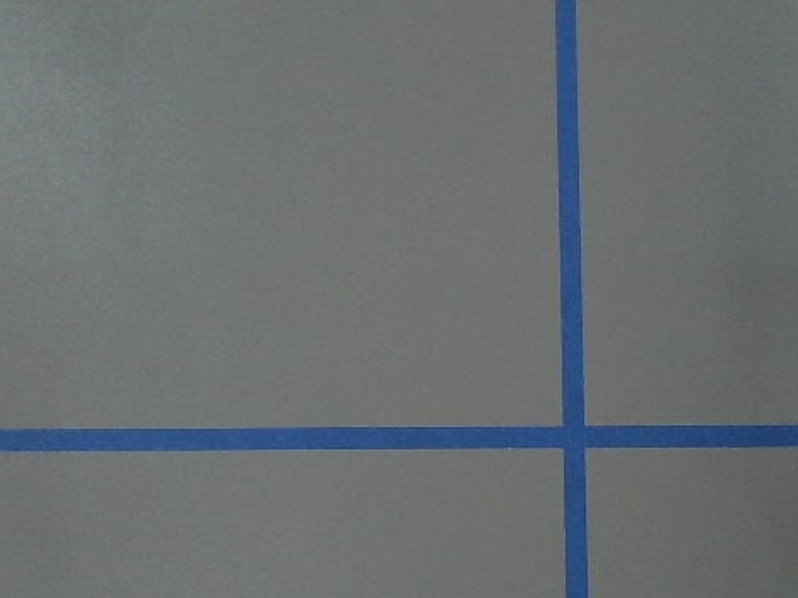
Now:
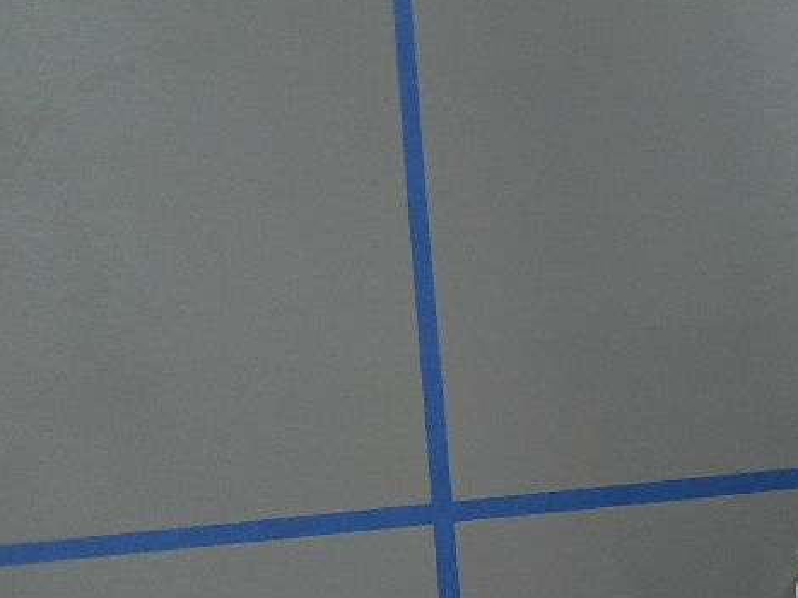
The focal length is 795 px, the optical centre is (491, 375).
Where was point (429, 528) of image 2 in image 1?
[559, 452]
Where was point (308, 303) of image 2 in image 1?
[446, 202]
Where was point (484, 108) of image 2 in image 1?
[648, 7]
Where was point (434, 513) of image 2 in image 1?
[566, 436]
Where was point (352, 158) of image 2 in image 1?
[503, 49]
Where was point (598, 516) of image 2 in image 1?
[740, 455]
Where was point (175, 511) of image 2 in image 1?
[292, 410]
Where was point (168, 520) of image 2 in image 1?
[284, 419]
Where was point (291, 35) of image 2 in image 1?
out of view
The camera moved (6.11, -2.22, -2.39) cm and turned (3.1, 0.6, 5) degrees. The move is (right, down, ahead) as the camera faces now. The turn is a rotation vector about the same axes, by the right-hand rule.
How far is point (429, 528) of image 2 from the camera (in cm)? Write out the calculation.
Same point in image 1: (559, 452)
Lens distortion: small
Without the rotation = (559, 452) rotated by (-3.1, -0.6, -5) degrees = (559, 490)
Parallax in x = 559 − 429 = 130 px
Pixels from centre = 559 − 491 = 68 px
Depth = (focal length × move right − pixels from centre × move ahead) ÷ parallax = (795 × 6.11 − 68 × (-2.39)) ÷ 130 = (4857.45 − (-162.52)) ÷ 130 = 5019.97 ÷ 130 = 38.6 cm
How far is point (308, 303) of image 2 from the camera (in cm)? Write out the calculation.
Same point in image 1: (446, 202)
Lens distortion: small
Without the rotation = (446, 202) rotated by (-3.1, -0.6, -5) degrees = (425, 251)
Parallax in x = 425 − 308 = 117 px
Pixels from centre = 425 − 491 = -66 px
Depth = (focal length × move right − pixels from centre × move ahead) ÷ parallax = (795 × 6.11 − (-66) × (-2.39)) ÷ 117 = (4857.45 − 157.74) ÷ 117 = 4699.71 ÷ 117 = 40.2 cm
